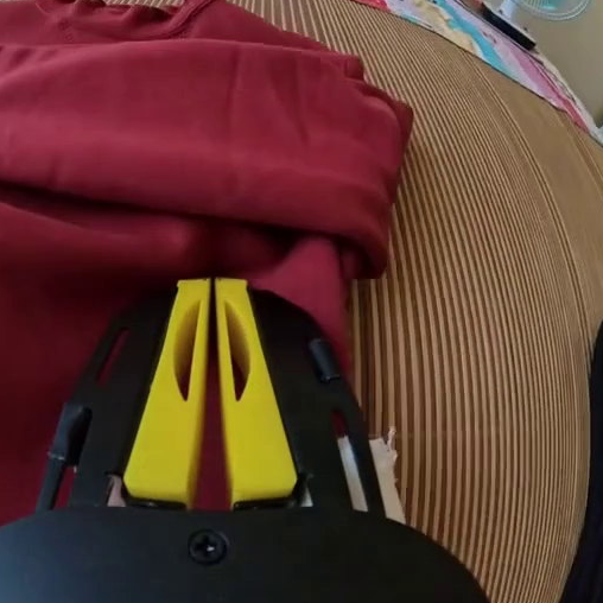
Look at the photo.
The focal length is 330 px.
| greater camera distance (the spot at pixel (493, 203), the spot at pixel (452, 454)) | the spot at pixel (493, 203) |
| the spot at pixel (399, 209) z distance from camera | 31.4 cm |
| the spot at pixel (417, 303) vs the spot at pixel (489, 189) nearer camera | the spot at pixel (417, 303) |
